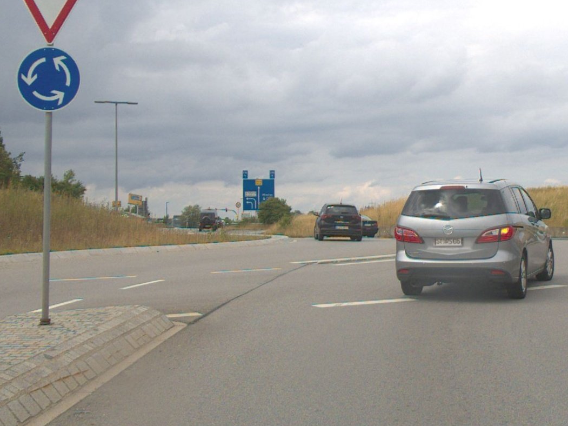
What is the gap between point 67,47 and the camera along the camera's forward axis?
8.62 m

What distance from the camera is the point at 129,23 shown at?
8.61 m

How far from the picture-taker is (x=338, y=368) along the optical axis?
7403 mm

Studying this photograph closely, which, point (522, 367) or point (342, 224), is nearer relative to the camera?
point (522, 367)

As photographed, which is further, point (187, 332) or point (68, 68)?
point (187, 332)

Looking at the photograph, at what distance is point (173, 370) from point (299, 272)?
364 inches

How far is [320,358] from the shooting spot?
25.6ft

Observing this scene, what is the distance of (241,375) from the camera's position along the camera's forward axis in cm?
723

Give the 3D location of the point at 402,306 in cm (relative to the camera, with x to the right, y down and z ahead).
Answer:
(152, 115, 1118)

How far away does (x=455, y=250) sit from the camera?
36.8ft

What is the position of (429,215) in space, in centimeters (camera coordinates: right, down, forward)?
(192, 4, 1136)

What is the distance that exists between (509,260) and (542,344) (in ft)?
9.15

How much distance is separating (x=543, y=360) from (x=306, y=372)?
2.09 m

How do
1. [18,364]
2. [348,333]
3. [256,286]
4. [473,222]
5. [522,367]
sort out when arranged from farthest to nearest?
[256,286] > [473,222] > [348,333] > [522,367] > [18,364]

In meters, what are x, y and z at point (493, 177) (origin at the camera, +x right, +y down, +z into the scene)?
(2.91, -0.47, 11.93)

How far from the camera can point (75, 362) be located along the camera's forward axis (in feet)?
23.9

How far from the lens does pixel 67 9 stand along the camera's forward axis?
333 inches

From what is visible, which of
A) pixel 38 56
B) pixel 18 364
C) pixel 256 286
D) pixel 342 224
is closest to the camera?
pixel 18 364

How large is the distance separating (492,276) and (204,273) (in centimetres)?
694

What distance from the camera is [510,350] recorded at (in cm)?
808

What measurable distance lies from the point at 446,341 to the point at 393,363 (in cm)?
123

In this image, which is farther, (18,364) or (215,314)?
(215,314)

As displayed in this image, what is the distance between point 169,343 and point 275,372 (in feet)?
5.52
